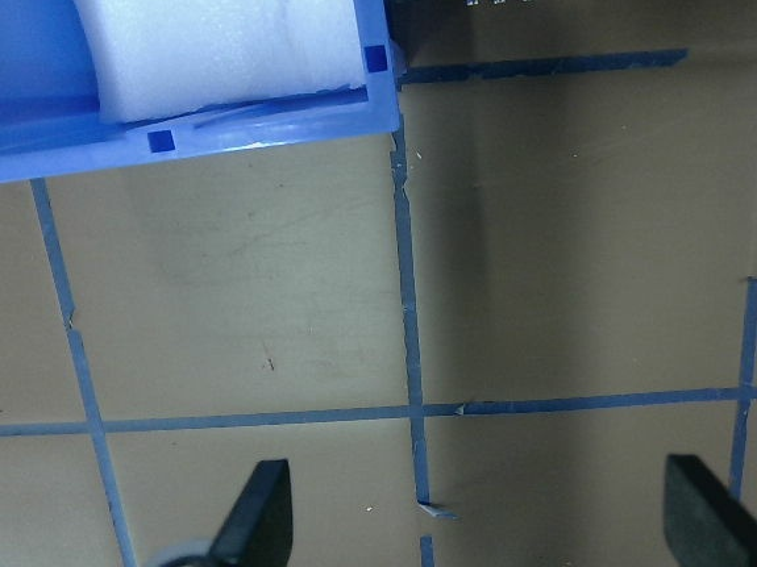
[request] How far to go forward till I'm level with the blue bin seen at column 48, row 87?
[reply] 7.0 inches from the fingertips.
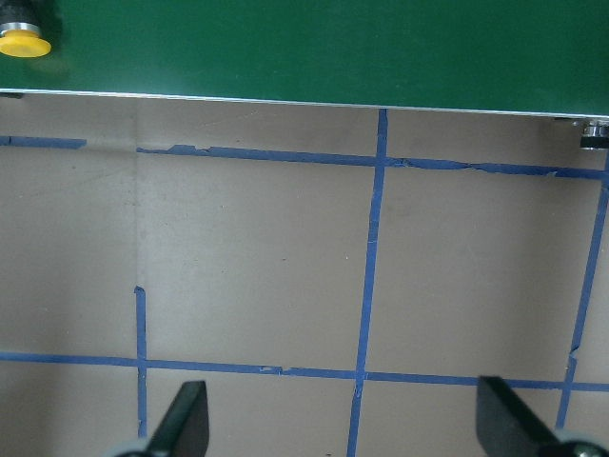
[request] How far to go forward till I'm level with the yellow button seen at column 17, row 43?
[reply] 8.0 inches from the fingertips.
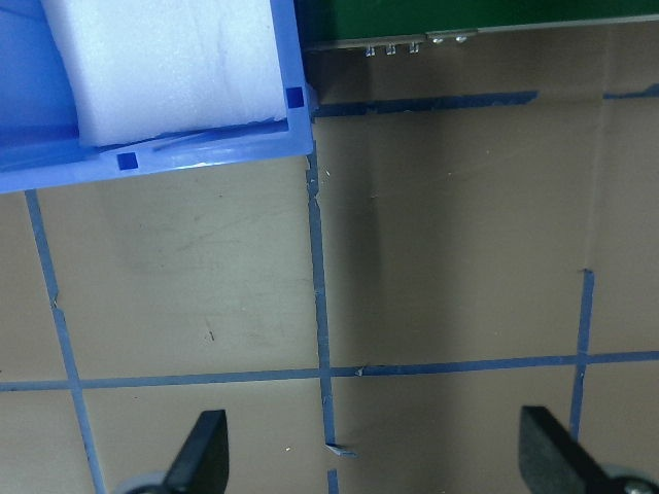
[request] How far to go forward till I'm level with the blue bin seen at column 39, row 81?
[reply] 7.3 inches from the fingertips.
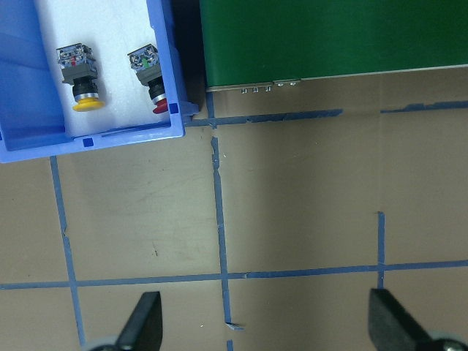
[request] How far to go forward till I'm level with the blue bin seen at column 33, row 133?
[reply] 9.9 inches from the fingertips.
